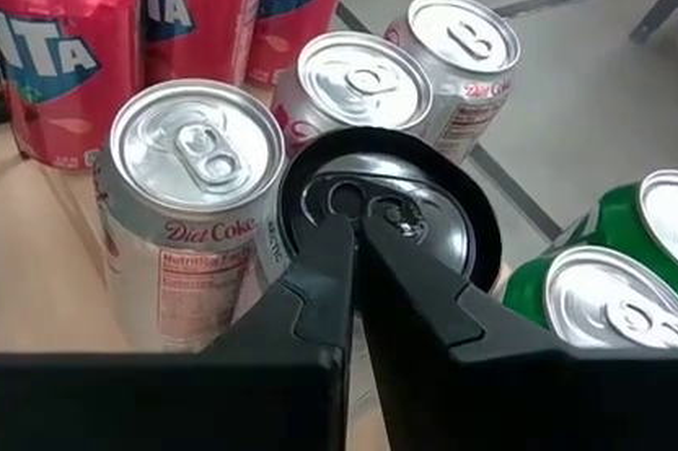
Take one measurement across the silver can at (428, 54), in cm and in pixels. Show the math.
Physical size ≈ 6.2 cm
Edge pixels: (389, 26), (501, 107)
Size in the image = √((501 - 389)² + (107 - 26)²) = 138 px
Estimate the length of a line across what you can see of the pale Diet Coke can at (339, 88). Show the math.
Physical size ≈ 6.2 cm
Edge pixels: (273, 99), (426, 75)
Size in the image = √((426 - 273)² + (99 - 75)²) = 155 px
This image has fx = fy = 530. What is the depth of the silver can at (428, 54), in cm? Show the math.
Depth = focal length · physical size / size in the image = 530 · 6.2 / 138 = 23.8 cm
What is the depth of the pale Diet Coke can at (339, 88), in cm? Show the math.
Depth = focal length · physical size / size in the image = 530 · 6.2 / 155 = 21.2 cm
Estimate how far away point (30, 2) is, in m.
0.201
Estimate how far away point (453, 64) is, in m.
0.223
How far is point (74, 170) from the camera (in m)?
0.279
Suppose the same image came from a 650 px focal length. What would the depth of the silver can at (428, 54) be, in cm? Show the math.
Depth = focal length · physical size / size in the image = 650 · 6.2 / 138 = 29.2 cm
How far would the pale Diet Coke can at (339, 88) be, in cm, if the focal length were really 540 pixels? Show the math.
Depth = focal length · physical size / size in the image = 540 · 6.2 / 155 = 21.6 cm
